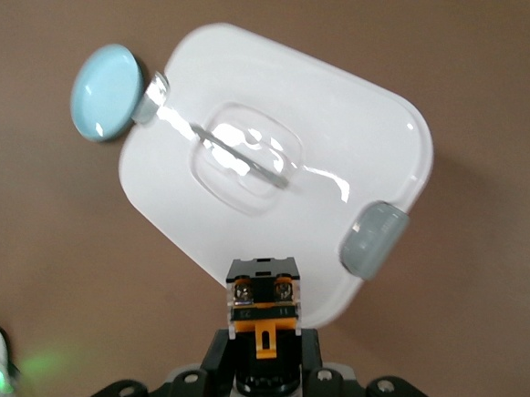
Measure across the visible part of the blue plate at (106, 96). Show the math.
Real size ≈ 18.6 cm
Edge pixels: (88, 139), (123, 47)
Apparent size = √((123 - 88)² + (139 - 47)²) = 98 px
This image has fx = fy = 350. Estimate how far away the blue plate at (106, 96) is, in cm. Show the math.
Distance from the camera = focal length × real size / apparent size = 350 × 18.6 / 98 = 66.4 cm
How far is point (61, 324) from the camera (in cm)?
66.2
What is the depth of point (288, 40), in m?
0.53
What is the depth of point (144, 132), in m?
0.42
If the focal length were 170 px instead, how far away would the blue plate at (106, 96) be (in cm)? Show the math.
Distance from the camera = focal length × real size / apparent size = 170 × 18.6 / 98 = 32.3 cm
